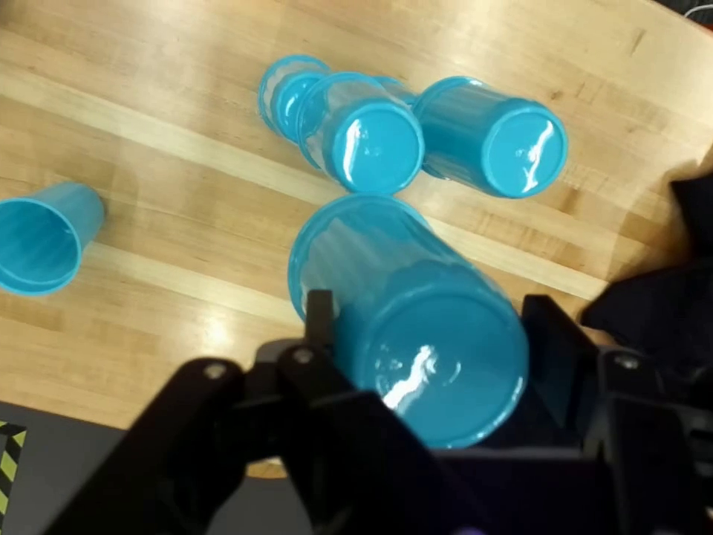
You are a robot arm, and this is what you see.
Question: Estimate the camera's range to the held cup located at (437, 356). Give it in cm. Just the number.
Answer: 15.3

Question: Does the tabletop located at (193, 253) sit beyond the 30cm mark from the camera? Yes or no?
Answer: yes

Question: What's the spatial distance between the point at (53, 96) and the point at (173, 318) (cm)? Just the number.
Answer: 23.0

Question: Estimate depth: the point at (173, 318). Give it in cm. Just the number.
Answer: 54.5

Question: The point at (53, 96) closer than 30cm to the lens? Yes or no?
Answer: no

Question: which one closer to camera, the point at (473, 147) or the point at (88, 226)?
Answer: point at (473, 147)

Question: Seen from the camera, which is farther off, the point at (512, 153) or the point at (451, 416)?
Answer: point at (512, 153)

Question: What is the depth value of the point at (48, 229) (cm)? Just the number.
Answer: 47.6

